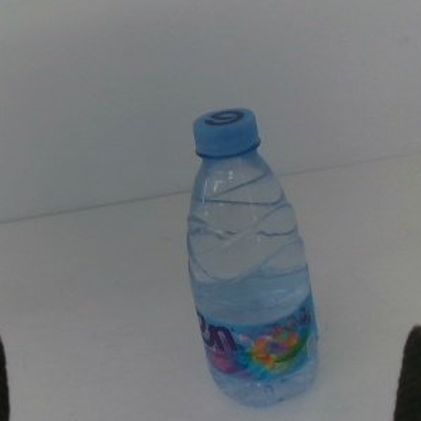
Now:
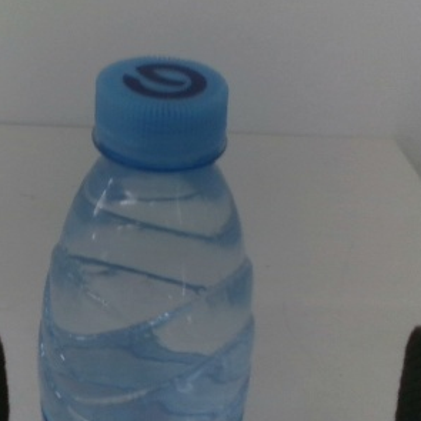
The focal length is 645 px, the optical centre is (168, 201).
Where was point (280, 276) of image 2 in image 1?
[346, 253]
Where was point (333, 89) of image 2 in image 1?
[371, 123]
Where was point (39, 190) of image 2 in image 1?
[166, 235]
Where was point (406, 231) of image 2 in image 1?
out of view
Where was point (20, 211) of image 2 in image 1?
[156, 249]
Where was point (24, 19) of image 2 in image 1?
[135, 123]
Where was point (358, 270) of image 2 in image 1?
[406, 240]
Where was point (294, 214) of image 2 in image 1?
[354, 215]
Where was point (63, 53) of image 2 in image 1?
[165, 141]
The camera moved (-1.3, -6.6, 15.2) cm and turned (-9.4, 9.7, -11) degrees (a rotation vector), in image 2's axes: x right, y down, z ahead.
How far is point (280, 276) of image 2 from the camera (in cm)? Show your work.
Same point in image 1: (346, 253)
Lens distortion: small
Corrected for the turn = (346, 253) rotated by (9.4, -9.7, 11) degrees = (230, 169)
Disparity in y = 169 - 276 = -107 px
Pixels from centre = 169 - 201 = -32 px
Depth = (focal length · move down - pixels from centre · move ahead) / disparity = (645 · (-6.6) - (-32) · 15.2) / (-107) = (-4257 - (-486.4)) / (-107) = -3770.6 / (-107) = 35.2 cm
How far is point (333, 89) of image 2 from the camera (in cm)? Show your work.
Same point in image 1: (371, 123)
Lens distortion: small
Corrected for the turn = (371, 123) rotated by (9.4, -9.7, 11) degrees = (281, 48)
Disparity in x = 281 - 333 = -52 px
Pixels from centre = 281 - 168 = 113 px
Depth = (focal length · move right - pixels from centre · move ahead) / disparity = (645 · (-1.3) - 113 · 15.2) / (-52) = (-838.5 - 1717.6) / (-52) = -2556.1 / (-52) = 49.2 cm
